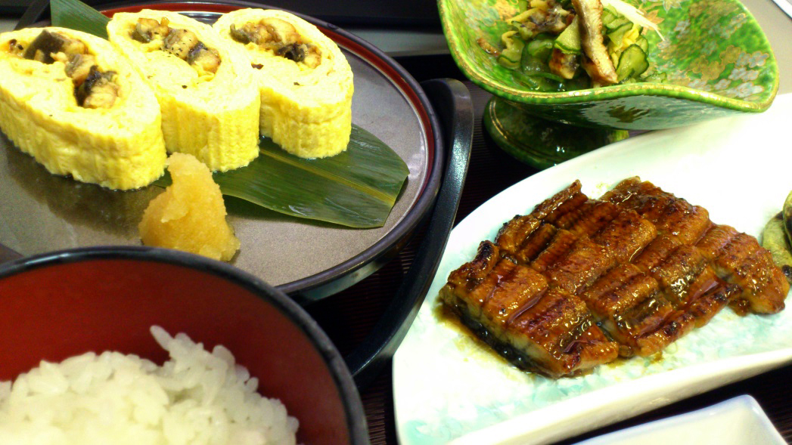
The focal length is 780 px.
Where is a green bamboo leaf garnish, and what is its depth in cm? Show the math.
Location: (322, 182)
Edges: (156, 182), (403, 182)
Size in pixels = 403 - 156 = 247 px
True size ≈ 9.7 cm
Distance from the camera = focal length × true size / size in pixels = 780 × 9.7 / 247 = 30.6 cm
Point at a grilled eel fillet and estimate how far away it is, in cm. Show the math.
Location: (609, 277)
Edges: (442, 298), (771, 258)
Size in pixels = √((771 - 442)² + (298 - 258)²) = 331 px
True size ≈ 13.1 cm
Distance from the camera = focal length × true size / size in pixels = 780 × 13.1 / 331 = 30.9 cm
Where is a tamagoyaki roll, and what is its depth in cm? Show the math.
Location: (194, 85)
Edges: (138, 13), (251, 159)
Size in pixels = √((251 - 138)² + (159 - 13)²) = 185 px
True size ≈ 7.2 cm
Distance from the camera = focal length × true size / size in pixels = 780 × 7.2 / 185 = 30.4 cm
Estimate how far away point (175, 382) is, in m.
0.200
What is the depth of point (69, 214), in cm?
27.5
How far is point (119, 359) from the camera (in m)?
0.202
